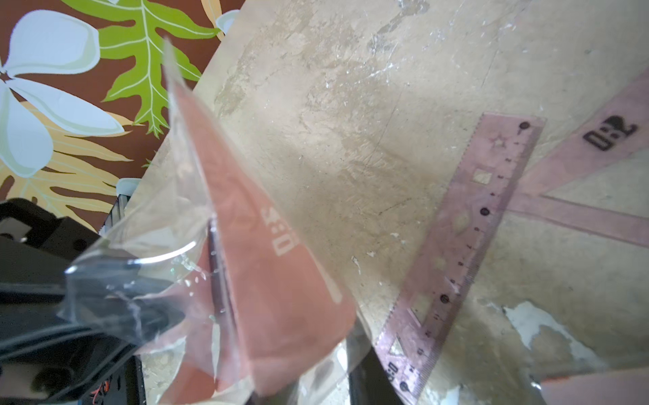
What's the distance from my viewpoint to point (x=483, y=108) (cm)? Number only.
14.1
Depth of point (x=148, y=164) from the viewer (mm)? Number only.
494
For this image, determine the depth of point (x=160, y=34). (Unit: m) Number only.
0.405
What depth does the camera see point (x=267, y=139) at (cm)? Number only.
25.5
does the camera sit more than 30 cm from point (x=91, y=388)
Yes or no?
No.
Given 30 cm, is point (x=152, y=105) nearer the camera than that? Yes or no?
No.
